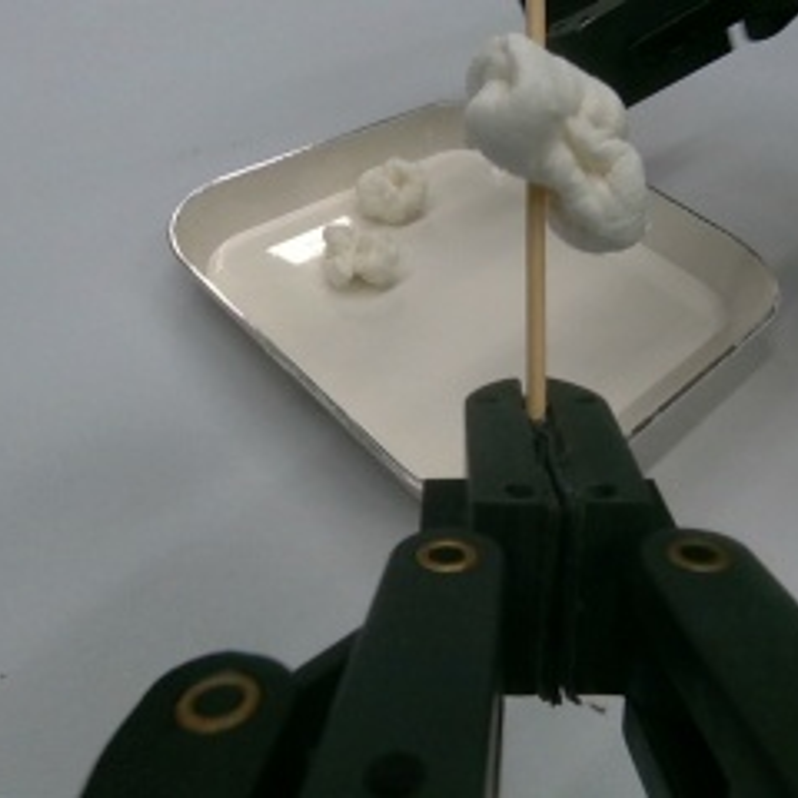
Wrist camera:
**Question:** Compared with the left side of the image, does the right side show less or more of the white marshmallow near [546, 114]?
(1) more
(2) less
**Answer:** (1) more

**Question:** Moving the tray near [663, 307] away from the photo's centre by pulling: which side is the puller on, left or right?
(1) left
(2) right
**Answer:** (2) right

